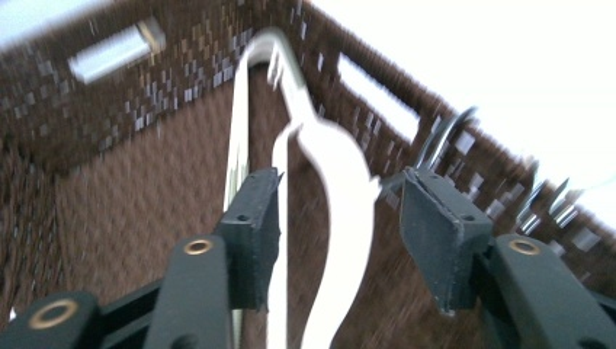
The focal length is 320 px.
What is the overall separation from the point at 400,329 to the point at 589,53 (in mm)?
306

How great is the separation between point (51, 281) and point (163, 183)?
11.0cm

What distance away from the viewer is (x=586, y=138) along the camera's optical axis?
251 mm

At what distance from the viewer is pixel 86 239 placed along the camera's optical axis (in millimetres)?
275

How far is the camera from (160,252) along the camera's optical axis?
0.259 m

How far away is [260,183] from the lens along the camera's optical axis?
0.094m

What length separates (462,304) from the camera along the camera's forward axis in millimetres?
76

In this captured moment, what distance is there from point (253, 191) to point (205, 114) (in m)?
0.260

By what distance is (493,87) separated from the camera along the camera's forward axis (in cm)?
28.9

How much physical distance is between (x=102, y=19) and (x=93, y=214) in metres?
0.167

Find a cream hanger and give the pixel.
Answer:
(342, 189)

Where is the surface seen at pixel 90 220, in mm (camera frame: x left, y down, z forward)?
(198, 41, 284)

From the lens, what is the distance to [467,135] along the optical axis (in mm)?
148

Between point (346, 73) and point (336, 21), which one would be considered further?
point (346, 73)

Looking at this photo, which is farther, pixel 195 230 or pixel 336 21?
pixel 195 230

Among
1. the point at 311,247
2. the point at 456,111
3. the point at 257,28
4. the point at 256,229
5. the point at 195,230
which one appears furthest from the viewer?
the point at 257,28

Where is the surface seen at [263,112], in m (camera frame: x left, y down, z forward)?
(0.045, -0.062, 0.314)

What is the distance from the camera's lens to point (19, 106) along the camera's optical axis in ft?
0.836
